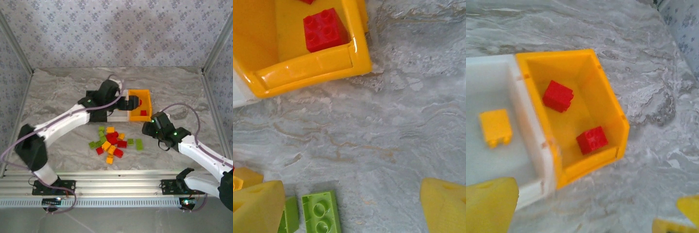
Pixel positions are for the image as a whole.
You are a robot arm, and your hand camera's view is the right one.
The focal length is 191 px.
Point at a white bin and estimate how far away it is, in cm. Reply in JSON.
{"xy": [481, 77], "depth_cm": 23.9}
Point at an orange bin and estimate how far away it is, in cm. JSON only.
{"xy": [608, 96], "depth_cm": 29.2}
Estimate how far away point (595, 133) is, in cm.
29.7
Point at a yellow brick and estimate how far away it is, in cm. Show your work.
Position in the image: (495, 127)
Edge pixels: (492, 110), (500, 143)
Apparent size = √((500 − 492)² + (143 − 110)²) = 34 px
Real size ≈ 4.4 cm
Depth = focal length × real size ÷ apparent size = 191 × 4.4 ÷ 34 = 24.7 cm
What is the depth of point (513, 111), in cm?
28.5
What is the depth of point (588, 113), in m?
0.347
